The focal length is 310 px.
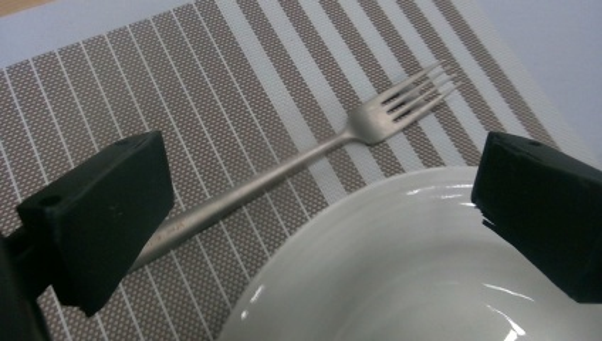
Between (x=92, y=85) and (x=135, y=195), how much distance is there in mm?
124

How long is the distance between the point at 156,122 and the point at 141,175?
0.316 ft

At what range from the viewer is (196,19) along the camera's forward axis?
0.179 metres

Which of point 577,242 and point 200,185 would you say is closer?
point 577,242

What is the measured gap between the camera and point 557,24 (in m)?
0.204

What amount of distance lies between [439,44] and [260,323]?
0.604ft

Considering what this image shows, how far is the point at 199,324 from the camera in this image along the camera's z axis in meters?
0.136

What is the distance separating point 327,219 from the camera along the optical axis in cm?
11.7

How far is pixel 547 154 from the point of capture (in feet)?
0.235

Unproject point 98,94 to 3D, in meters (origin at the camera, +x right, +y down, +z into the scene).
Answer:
(-0.106, -0.040, 0.161)

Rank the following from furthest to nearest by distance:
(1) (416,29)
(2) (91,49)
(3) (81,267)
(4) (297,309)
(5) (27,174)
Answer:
(1) (416,29) > (2) (91,49) > (5) (27,174) > (4) (297,309) > (3) (81,267)

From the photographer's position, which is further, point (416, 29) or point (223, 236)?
point (416, 29)

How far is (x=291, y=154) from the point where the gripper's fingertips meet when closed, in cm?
5.7

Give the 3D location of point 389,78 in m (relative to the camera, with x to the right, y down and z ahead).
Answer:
(0.052, -0.054, 0.181)

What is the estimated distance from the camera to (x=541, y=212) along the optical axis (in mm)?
69

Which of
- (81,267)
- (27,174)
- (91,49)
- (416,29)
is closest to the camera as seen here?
(81,267)

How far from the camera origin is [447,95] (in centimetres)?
18.1

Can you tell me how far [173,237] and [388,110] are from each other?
5.16 inches

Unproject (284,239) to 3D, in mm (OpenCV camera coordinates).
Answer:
(-8, 33, 151)

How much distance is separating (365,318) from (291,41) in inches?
5.97

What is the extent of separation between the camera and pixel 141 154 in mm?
75

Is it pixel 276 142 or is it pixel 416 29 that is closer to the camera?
pixel 276 142

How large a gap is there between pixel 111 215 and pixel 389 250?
10.0cm

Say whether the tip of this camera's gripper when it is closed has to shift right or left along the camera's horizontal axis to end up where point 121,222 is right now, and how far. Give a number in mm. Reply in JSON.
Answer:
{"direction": "left", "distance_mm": 45}

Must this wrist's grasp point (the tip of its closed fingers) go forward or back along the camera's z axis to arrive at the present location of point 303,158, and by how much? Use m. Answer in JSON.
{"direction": "forward", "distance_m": 0.054}

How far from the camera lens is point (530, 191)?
2.81 inches

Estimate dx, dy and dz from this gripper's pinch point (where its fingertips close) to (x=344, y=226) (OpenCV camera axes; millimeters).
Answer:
(12, 26, 11)
